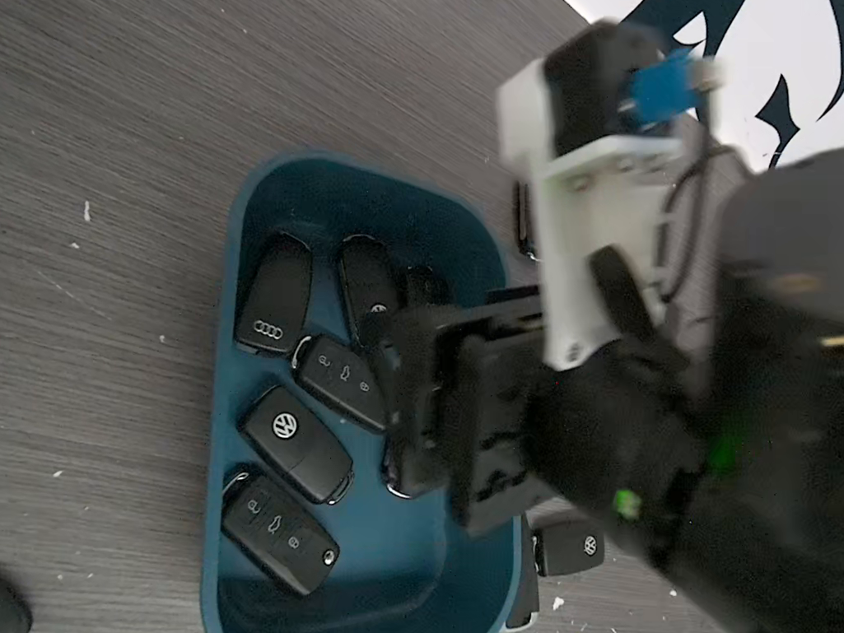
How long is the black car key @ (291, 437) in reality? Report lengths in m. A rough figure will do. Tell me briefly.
Somewhere around 0.07 m.
